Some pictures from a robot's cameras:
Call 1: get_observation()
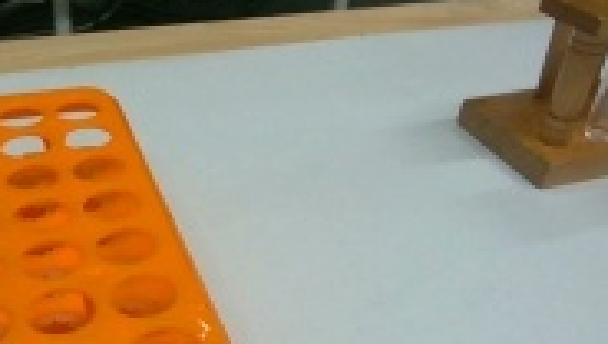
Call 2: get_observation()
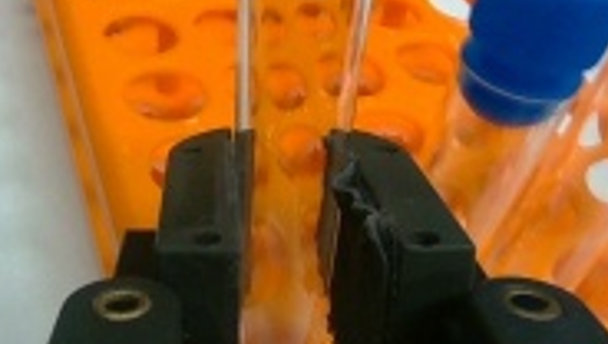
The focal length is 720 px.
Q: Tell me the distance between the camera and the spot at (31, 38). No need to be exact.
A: 24 centimetres
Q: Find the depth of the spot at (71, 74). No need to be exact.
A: 16 centimetres
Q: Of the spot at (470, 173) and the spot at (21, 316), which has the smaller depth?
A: The spot at (470, 173)
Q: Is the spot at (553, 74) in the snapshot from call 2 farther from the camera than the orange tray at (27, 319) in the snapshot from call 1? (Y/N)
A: N
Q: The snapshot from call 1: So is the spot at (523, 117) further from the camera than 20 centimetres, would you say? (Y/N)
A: Y
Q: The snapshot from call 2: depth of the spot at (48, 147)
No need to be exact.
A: 20 centimetres
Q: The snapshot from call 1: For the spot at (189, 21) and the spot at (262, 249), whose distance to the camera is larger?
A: The spot at (189, 21)
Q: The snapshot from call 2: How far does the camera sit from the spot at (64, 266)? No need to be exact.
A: 18 centimetres
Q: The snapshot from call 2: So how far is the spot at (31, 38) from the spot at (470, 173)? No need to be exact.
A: 19 centimetres
